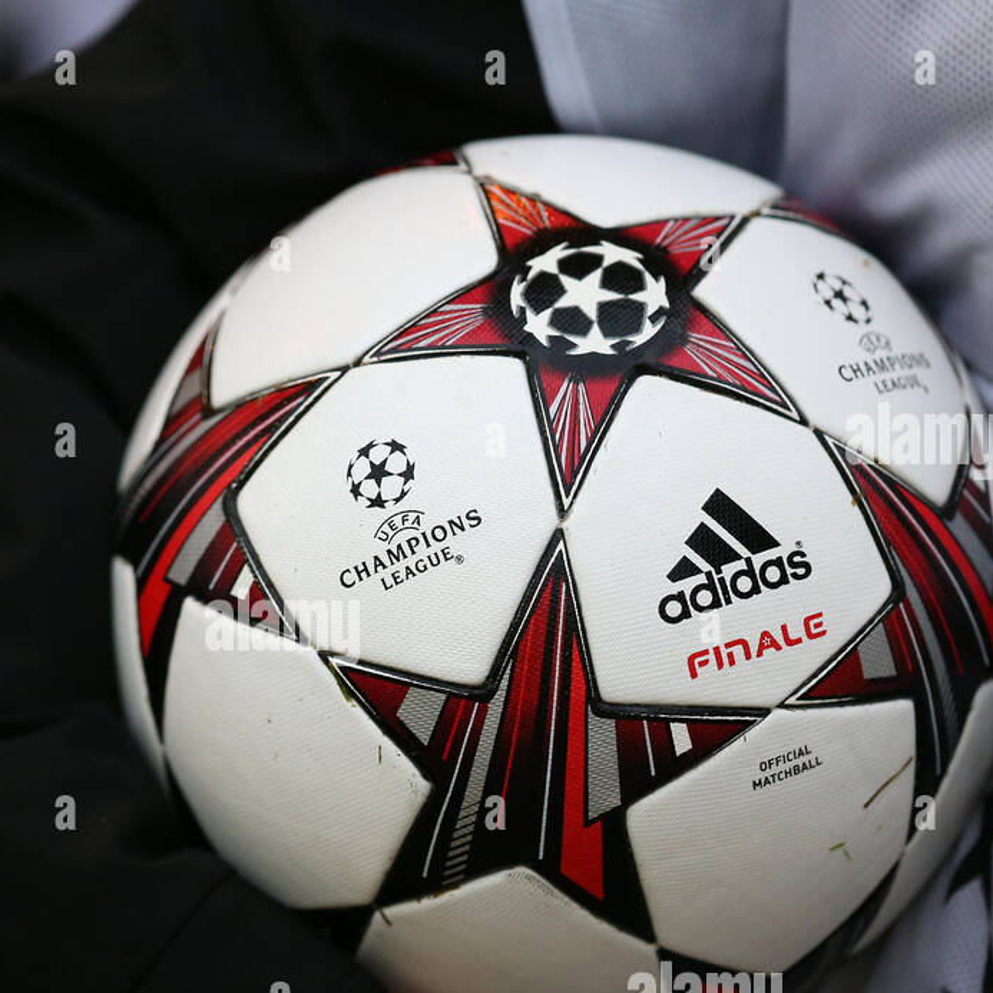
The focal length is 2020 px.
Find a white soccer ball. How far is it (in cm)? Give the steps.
Location: (568, 583)
Edges: (232, 285), (917, 889)
Apparent span = √((917 - 232)² + (889 - 285)²) = 913 px
Actual span ≈ 22.0 cm
Distance from the camera = focal length · actual span / apparent span = 2020 · 22.0 / 913 = 48.7 cm
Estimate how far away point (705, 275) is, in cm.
49.5
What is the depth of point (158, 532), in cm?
52.1
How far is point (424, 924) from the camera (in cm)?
49.5
